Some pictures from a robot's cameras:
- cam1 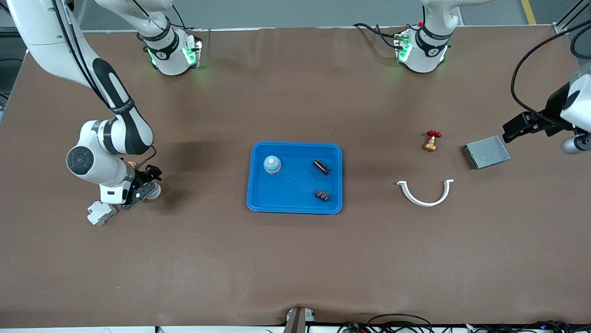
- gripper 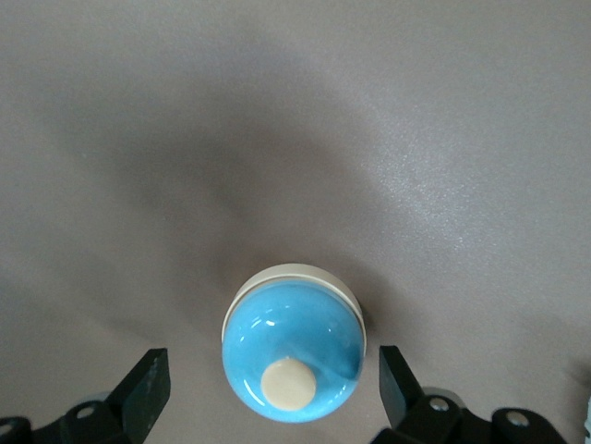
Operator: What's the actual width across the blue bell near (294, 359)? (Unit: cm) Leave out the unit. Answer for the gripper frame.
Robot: 5.6
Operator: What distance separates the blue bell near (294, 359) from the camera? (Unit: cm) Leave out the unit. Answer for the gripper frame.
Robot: 12.6
